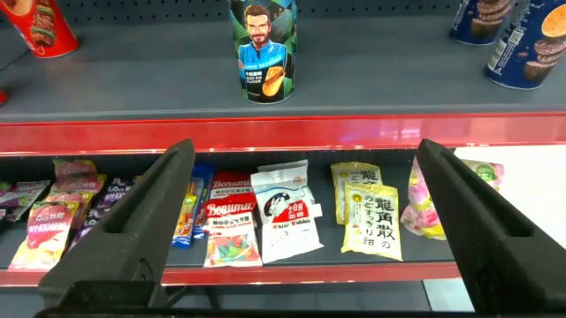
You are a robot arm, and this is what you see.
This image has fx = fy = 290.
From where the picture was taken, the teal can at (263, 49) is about 295 millimetres away.
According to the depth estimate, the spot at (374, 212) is 696 millimetres from the camera.
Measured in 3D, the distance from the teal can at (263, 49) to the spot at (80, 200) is 701 millimetres.
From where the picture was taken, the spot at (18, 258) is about 669 millimetres away.
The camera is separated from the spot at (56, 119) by 344 millimetres.
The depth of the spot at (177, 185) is 108 millimetres.
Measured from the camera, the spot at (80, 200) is 739 millimetres away.
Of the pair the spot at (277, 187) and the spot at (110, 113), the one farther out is the spot at (277, 187).
